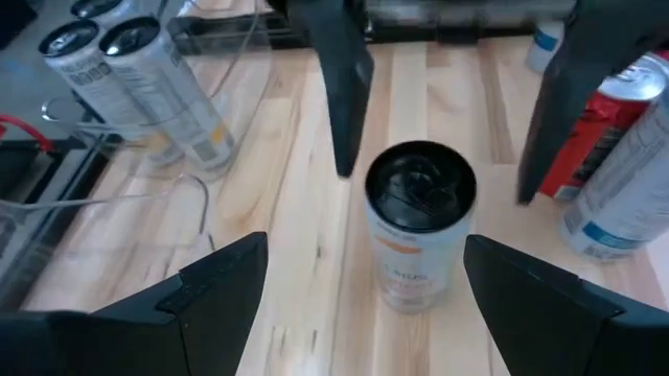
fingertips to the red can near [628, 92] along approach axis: 0.132 metres
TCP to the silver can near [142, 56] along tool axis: 0.202 metres
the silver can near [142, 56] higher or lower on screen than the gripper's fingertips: higher
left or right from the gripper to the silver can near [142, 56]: left
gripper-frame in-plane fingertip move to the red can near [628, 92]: right 0.179 metres / up 0.041 metres
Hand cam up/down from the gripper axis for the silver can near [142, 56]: up
